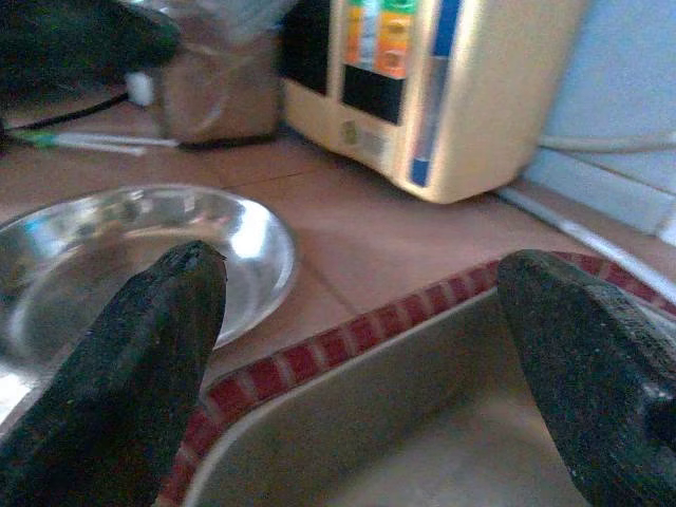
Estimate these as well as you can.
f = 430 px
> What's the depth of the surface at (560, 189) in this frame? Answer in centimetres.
38.8 cm
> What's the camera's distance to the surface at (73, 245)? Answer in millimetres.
250 mm
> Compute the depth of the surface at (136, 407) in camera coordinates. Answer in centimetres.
5.9 cm
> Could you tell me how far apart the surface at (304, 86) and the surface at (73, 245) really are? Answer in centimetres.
23.9 cm
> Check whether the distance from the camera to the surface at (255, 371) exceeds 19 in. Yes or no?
no
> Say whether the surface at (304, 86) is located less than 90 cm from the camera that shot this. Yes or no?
yes
